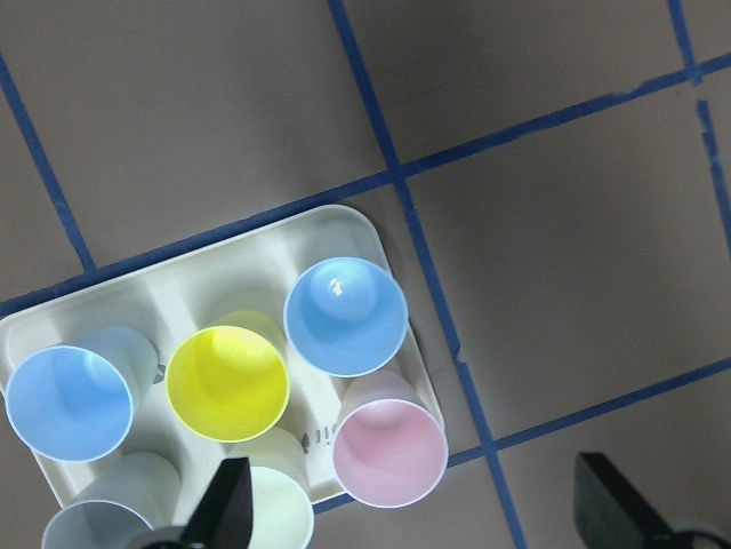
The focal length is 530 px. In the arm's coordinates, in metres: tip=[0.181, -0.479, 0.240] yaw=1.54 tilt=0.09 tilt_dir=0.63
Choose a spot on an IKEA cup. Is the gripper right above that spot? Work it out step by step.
IKEA cup: pixel (74, 395)
Spot straight below the gripper: (371, 311)
Gap right in the picture: about -0.192 m
Gap up in the picture: about -0.046 m
Picture right, in the arm's axes = (cos(yaw), sin(yaw)) = (cos(1.54), sin(1.54)) = (0.031, 1.000)
Picture up, in the arm's axes = (-sin(yaw), cos(yaw)) = (-1.000, 0.031)
Move = gap right * picture right + gap up * picture up = -0.192 * (0.031, 1.000) + (-0.046) * (-1.000, 0.031) = (0.040, -0.193) m
New position = tip + move = (0.181, -0.479) + (0.040, -0.193) = (0.221, -0.672) m
Distance to move = sqrt(0.040^2 + (-0.193)^2) = 0.197 m
Lined up (within 0.02 m)? 0.197 >= 0.02, so no
